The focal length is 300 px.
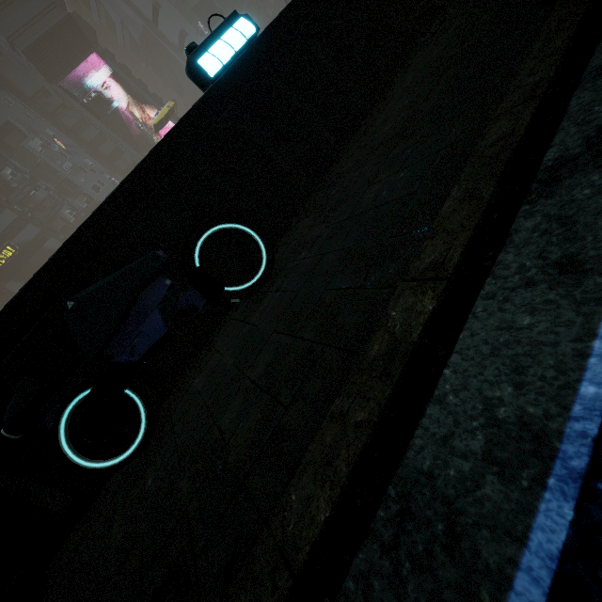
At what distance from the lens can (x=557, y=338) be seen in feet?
2.81

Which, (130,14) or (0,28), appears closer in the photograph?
(0,28)

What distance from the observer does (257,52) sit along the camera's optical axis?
4434 mm

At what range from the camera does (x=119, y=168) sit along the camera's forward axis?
51.2m

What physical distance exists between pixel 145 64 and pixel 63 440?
10024 centimetres

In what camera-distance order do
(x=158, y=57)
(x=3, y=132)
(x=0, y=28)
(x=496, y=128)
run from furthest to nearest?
(x=158, y=57) → (x=3, y=132) → (x=0, y=28) → (x=496, y=128)

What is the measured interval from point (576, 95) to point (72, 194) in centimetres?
6086

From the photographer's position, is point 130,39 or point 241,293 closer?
point 241,293

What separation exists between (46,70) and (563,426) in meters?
66.2

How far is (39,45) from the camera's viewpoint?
138ft

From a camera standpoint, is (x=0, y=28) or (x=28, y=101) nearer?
(x=0, y=28)

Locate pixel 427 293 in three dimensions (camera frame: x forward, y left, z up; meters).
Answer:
(1.34, -0.56, 0.04)

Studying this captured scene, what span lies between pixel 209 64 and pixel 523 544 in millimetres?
5368

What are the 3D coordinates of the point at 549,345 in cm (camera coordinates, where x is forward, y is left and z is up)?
(86, -71, -13)

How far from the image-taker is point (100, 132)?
49.9 m

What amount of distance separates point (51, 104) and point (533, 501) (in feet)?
224

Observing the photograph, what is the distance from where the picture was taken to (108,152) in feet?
165

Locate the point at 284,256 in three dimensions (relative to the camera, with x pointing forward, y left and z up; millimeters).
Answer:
(3746, 205, 556)

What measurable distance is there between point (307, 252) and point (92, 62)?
7605 cm

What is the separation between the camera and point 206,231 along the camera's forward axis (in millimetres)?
3508

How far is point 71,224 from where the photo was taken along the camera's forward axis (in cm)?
4725

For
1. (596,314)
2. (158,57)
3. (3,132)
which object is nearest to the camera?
(596,314)

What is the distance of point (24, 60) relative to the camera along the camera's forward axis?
1679 inches
